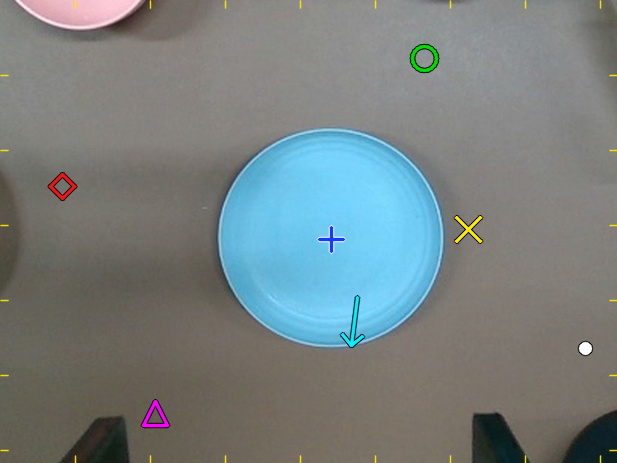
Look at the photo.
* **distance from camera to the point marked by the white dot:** 55.0 cm
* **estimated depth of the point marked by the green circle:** 50.5 cm
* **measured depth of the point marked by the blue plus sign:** 53.9 cm
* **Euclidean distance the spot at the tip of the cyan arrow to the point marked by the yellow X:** 15.6 cm
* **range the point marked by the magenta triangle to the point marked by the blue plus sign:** 24.9 cm
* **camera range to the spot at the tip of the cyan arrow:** 56.4 cm
